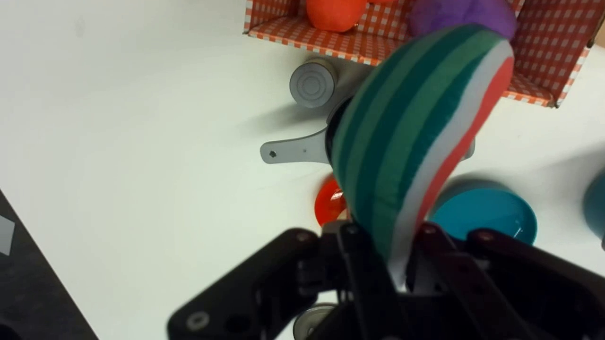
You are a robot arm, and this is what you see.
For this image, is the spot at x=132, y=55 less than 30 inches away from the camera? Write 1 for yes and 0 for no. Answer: 1
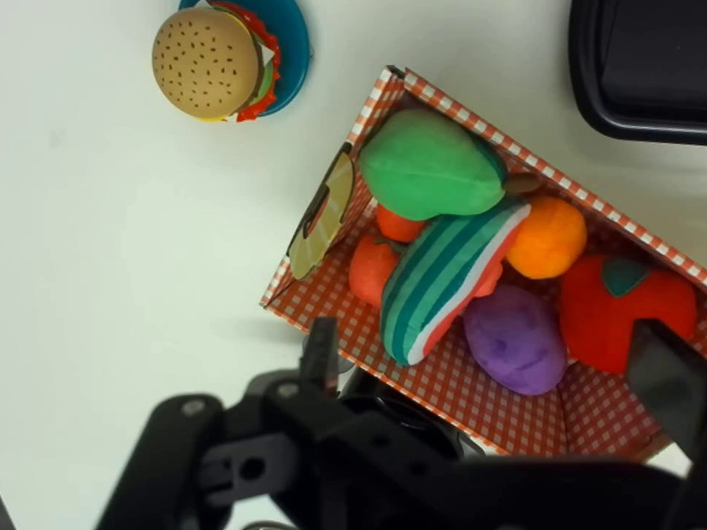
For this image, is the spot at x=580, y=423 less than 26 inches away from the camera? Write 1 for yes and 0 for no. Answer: 1
